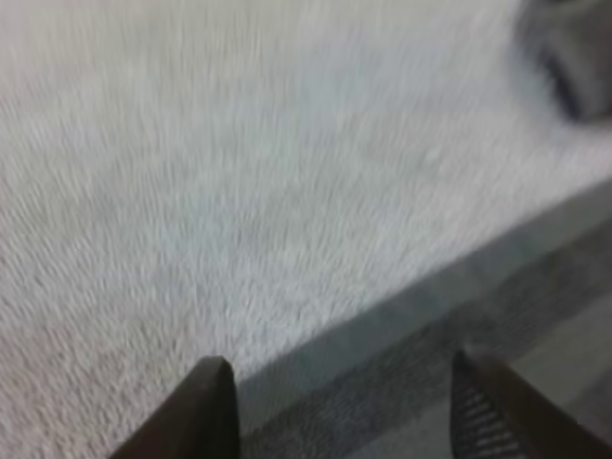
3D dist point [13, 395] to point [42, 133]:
8cm
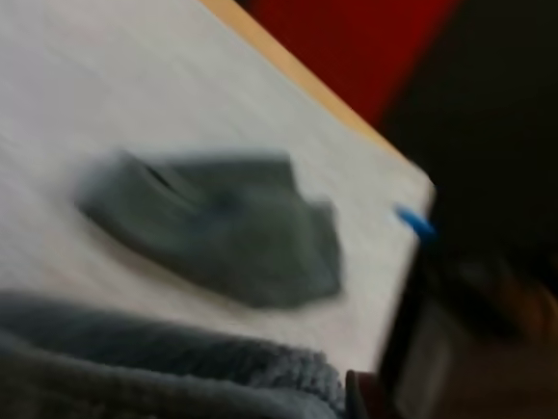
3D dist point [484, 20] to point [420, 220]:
44cm
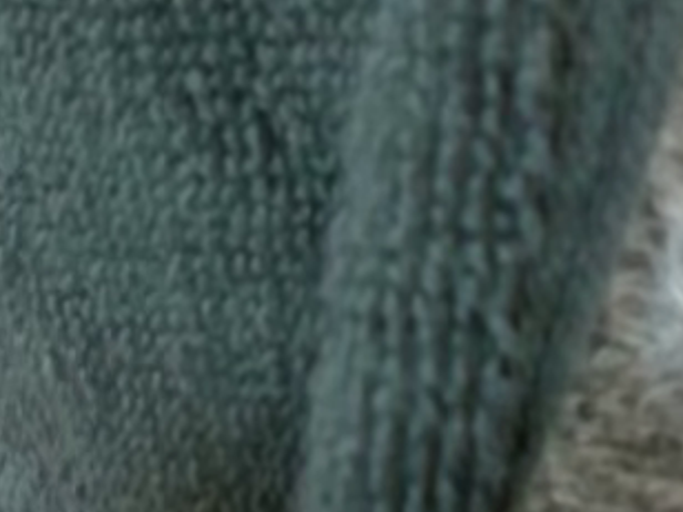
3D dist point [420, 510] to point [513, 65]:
3cm
